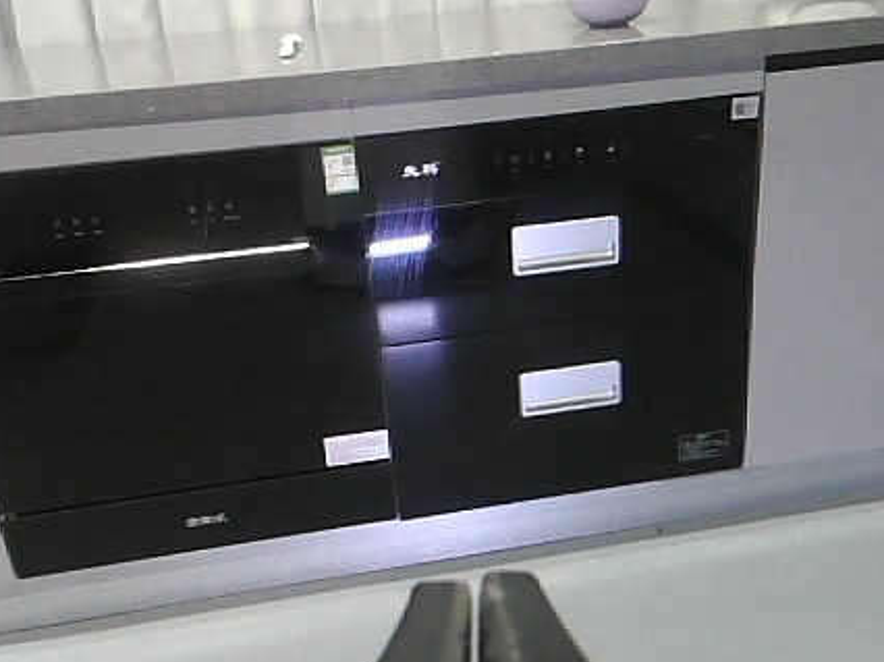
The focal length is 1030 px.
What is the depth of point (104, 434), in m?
1.479
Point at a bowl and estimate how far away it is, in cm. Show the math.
Location: (602, 3)
Opposite edges: (570, 6), (649, 0)
Apparent span = sqrt((649 - 570)**2 + (6 - 0)**2) = 79 px
Actual span ~ 11.3 cm
Distance = focal length * actual span / apparent span = 1030 * 11.3 / 79 = 147.3 cm
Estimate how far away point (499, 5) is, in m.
1.932
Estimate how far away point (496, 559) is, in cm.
170.2
